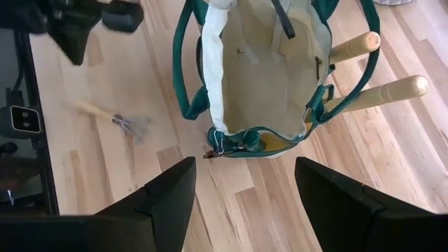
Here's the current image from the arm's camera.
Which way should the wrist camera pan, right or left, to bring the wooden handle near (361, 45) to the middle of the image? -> right
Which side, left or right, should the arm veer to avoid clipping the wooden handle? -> left
